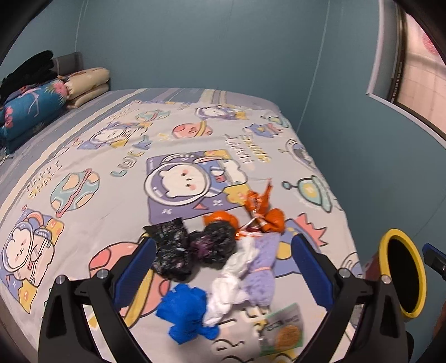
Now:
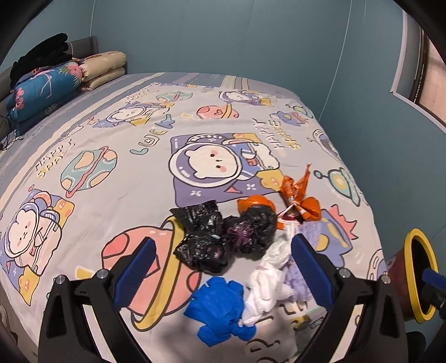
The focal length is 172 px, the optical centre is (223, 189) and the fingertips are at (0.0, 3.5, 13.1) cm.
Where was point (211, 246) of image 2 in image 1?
[175, 258]
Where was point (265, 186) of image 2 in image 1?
[231, 201]
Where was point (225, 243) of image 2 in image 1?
[186, 255]
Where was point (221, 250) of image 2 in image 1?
[183, 261]
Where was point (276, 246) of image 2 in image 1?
[235, 256]
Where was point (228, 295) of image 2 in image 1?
[191, 299]
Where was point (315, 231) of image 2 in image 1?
[273, 242]
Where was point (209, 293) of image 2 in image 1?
[174, 297]
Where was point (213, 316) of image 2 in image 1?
[177, 317]
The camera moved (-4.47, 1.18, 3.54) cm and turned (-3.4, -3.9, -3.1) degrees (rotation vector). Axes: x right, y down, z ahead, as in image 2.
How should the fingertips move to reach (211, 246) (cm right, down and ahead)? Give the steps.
In image 1: (175, 258)
Lens distortion: too large to triangulate
Depth ≈ 21.0 cm
Right of the camera ≈ -1.5 cm
Down from the camera ≈ 7.2 cm
Offset = (right, down, depth) − fingertips = (-1.5, 7.2, 21.0) − (0.0, 3.5, 13.1) = (-1.5, 3.7, 7.9) cm
Between the fingers? no
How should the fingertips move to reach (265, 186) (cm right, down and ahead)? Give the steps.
In image 1: (231, 201)
Lens distortion: small
Without the rotation = (231, 201) rotated by (3.4, 3.9, 3.1) degrees = (242, 192)
Disparity in x = 242 − 265 = -23 px
Pixels from centre = 242 − 223 = 19 px
Depth = (focal length × move right − pixels from centre × move ahead) ÷ disparity = (172 × (-4.47) − 19 × 3.54) ÷ (-23) = (-768.84 − 67.26) ÷ (-23) = -836.1 ÷ (-23) = 36.4 cm
Right of the camera ≈ 9.1 cm
Down from the camera ≈ -0.6 cm
Offset = (right, down, depth) − fingertips = (9.1, -0.6, 36.4) − (0.0, 3.5, 13.1) = (9.1, -4.1, 23.3) cm
Between the fingers? no
